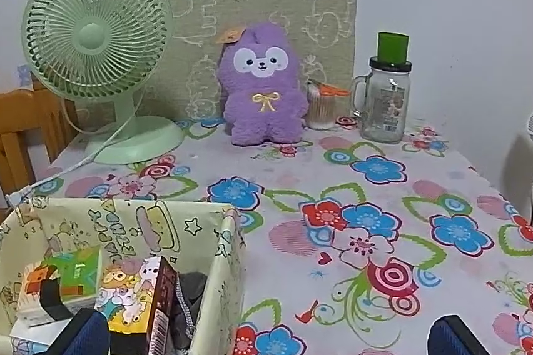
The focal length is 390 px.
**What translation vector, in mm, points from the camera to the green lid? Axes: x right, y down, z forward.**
(206, -255, 567)

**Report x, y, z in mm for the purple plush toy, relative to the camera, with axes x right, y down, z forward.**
(2, -156, 604)

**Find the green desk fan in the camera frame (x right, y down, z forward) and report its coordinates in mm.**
(-218, -236, 425)

